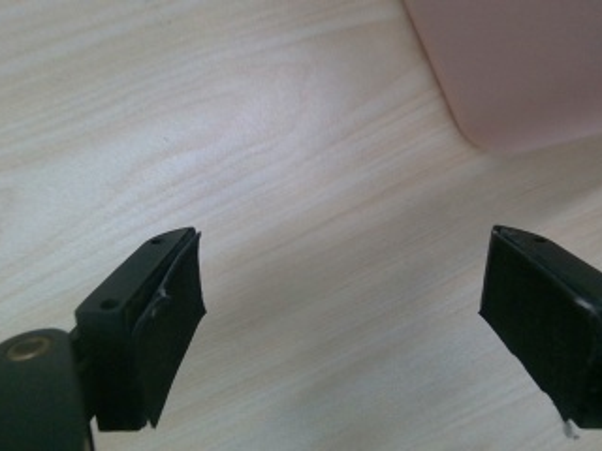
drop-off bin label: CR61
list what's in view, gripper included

A smooth pinkish object with a rounded corner at the top right and two black gripper fingers, over a light wood-grain surface.

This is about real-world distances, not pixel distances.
I want to know how far the spot at pixel (467, 46) is from the spot at pixel (59, 79). No need to be exact.

That's roughly 6 inches.

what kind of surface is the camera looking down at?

It's a pale surface with a wood-grain pattern.

the spot at pixel (123, 403) vs the spot at pixel (341, 226), which is further away

My answer is the spot at pixel (341, 226).

i need the depth for the pink box at (563, 64)
No need to be exact.

That's 5 inches.

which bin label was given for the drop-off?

The drop-off bin label is CR61.

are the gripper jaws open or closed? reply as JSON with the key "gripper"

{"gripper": "open"}

What's the camera depth reading for the spot at pixel (0, 245)? No need to be exact.

Depth: 6 inches.

